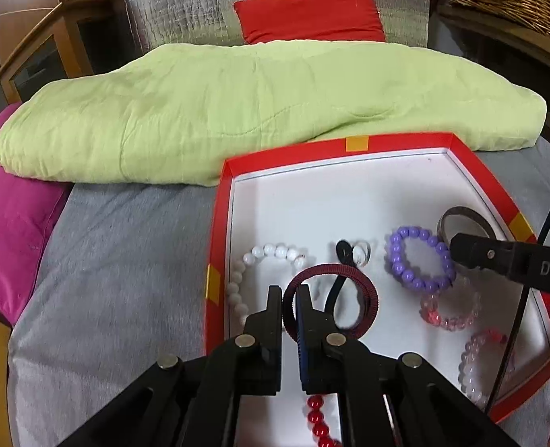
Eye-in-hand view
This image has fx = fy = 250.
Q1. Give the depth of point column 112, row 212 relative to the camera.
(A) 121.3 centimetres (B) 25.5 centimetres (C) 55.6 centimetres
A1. B

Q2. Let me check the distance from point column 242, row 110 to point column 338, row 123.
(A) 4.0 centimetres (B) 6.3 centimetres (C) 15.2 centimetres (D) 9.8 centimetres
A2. D

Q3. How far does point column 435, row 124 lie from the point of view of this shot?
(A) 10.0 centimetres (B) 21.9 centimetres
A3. B

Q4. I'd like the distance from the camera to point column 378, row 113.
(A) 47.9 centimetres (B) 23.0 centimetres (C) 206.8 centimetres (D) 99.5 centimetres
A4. B

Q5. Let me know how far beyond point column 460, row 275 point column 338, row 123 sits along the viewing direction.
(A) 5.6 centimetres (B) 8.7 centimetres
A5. B

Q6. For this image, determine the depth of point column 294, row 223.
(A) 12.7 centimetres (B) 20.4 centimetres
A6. B

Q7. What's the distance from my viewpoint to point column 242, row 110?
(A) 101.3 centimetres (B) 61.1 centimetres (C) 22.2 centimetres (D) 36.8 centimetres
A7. C

